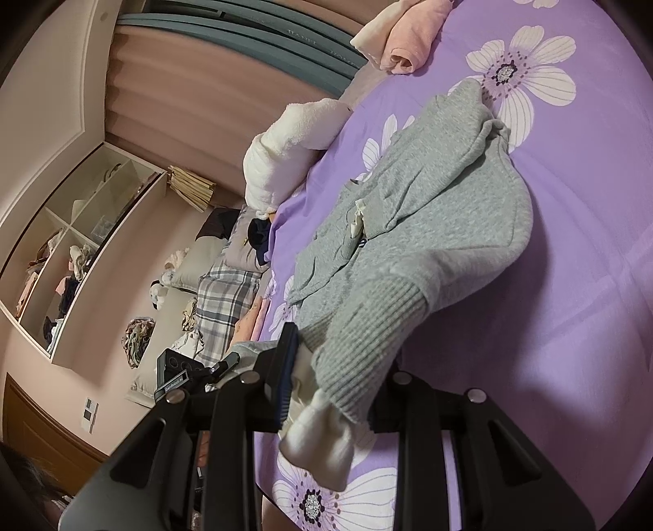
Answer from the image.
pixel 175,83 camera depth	1055 mm
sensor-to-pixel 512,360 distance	107 mm
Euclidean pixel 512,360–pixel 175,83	1898 mm
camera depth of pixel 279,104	1218 mm
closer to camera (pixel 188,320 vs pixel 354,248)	pixel 354,248
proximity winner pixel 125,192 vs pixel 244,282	pixel 244,282
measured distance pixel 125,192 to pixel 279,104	1419 mm
